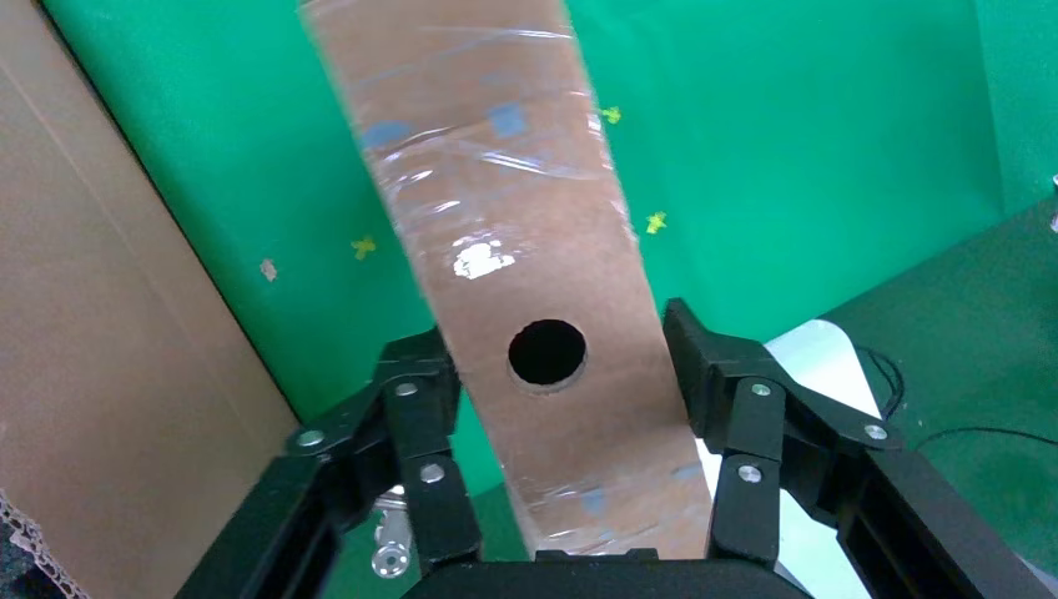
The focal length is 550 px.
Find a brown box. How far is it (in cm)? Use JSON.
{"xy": [457, 71], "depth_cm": 11.7}
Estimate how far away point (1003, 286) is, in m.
0.500
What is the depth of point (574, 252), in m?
0.127
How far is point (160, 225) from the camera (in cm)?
30.0
